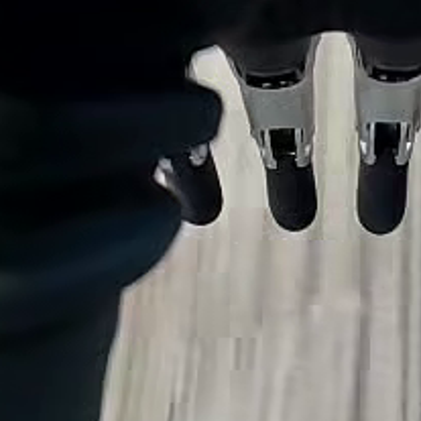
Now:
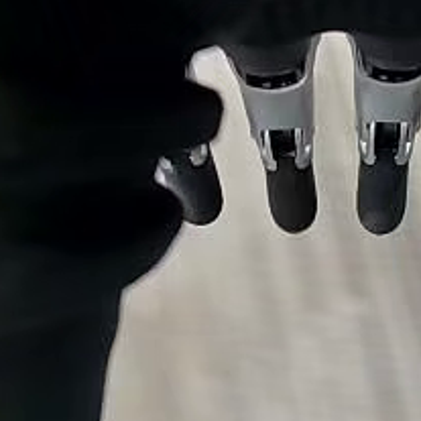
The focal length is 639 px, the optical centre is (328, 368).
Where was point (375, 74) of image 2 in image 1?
on the gripper
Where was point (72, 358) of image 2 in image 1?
on the gripper
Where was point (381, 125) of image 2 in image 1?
on the gripper
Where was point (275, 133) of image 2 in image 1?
on the gripper
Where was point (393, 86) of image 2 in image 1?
on the gripper
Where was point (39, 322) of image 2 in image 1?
on the gripper
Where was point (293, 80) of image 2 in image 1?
on the gripper
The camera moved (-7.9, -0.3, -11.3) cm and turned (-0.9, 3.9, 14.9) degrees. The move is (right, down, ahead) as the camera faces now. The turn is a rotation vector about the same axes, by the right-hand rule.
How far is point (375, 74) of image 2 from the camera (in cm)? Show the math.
Match in image 1: it moves with the camera, so can't triangulate
Estimated depth ~ 13.4 cm
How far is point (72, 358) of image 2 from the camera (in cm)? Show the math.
Match in image 1: it moves with the camera, so can't triangulate
Estimated depth ~ 6.6 cm
